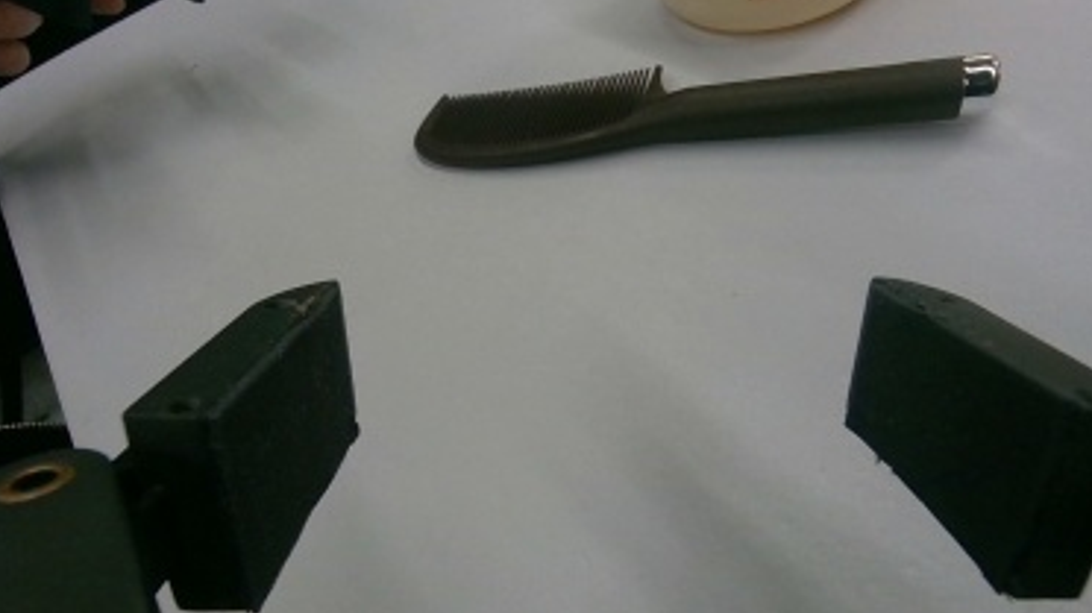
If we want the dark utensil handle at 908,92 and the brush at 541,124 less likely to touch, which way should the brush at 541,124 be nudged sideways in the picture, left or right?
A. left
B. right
A.
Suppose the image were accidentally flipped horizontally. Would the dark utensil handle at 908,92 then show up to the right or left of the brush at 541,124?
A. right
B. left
B.
